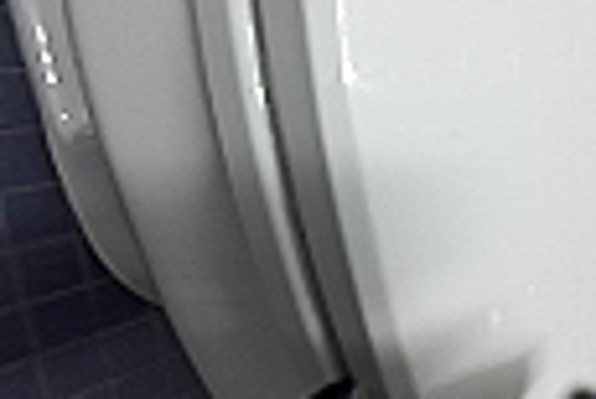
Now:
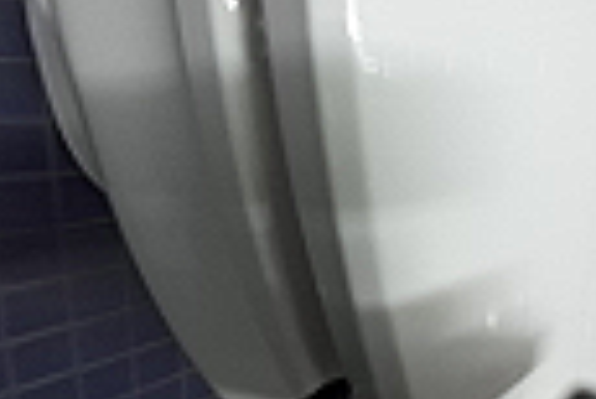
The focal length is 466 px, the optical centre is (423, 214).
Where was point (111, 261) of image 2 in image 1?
[150, 359]
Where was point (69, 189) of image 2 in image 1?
[104, 297]
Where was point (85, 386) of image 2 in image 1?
out of view
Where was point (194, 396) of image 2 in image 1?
out of view
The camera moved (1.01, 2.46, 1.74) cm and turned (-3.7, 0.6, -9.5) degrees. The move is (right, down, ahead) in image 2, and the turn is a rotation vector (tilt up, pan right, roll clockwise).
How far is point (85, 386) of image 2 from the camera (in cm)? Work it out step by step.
Same point in image 1: out of view, so can't triangulate
Depth ≈ 50.2 cm
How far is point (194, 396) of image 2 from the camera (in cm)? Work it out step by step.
Same point in image 1: out of view, so can't triangulate
Depth ≈ 60.0 cm
